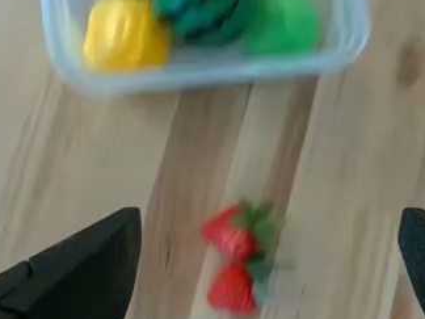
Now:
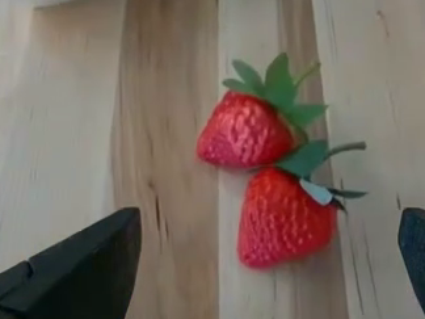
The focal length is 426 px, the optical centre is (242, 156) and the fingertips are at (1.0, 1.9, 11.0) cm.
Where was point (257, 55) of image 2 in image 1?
[257, 167]
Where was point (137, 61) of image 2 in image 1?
[178, 145]
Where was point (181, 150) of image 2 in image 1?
[191, 223]
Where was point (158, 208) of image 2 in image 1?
[168, 256]
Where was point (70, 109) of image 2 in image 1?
[127, 169]
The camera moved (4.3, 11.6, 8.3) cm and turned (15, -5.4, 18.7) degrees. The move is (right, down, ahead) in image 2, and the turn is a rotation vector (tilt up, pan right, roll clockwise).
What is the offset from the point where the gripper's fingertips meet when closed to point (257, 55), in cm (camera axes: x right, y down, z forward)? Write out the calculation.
In image 1: (257, 167)
Lens distortion: small
Corrected for the turn = (257, 167) rotated by (-15, 5.4, -18.7) degrees = (320, 268)
Disparity in y = 268 - 55 = 213 px
Pixels from centre = 268 - 156 = 112 px
Depth = (focal length * move down - pixels from centre * move ahead) / disparity = (426 * 11.6 - 112 * 8.3) / 213 = (4941.6 - 929.6) / 213 = 4012 / 213 = 18.8 cm
Right of the camera = (x - centre x) * depth / focal length = (257 - 242) * 18.8 / 426 = 0.7 cm
Down from the camera = (y - centre y) * depth / focal length = (55 - 156) * 18.8 / 426 = -4.5 cm
Offset = (right, down, depth) - fingertips = (0.7, -4.5, 18.8) - (1.0, 1.9, 11.0) = (-0.3, -6.4, 7.8) cm
Between the fingers? no
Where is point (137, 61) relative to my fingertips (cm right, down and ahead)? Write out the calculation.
In image 1: (178, 145)
Lens distortion: small
Corrected for the turn = (178, 145) rotated by (-15, 5.4, -18.7) degrees = (235, 271)
Disparity in y = 271 - 61 = 210 px
Pixels from centre = 271 - 156 = 115 px
Depth = (focal length * move down - pixels from centre * move ahead) / disparity = (426 * 11.6 - 115 * 8.3) / 210 = (4941.6 - 954.5) / 210 = 3987.1 / 210 = 19.0 cm
Right of the camera = (x - centre x) * depth / focal length = (137 - 242) * 19.0 / 426 = -4.7 cm
Down from the camera = (y - centre y) * depth / focal length = (61 - 156) * 19.0 / 426 = -4.2 cm
Offset = (right, down, depth) - fingertips = (-4.7, -4.2, 19.0) - (1.0, 1.9, 11.0) = (-5.7, -6.1, 8.0) cm
Between the fingers? no
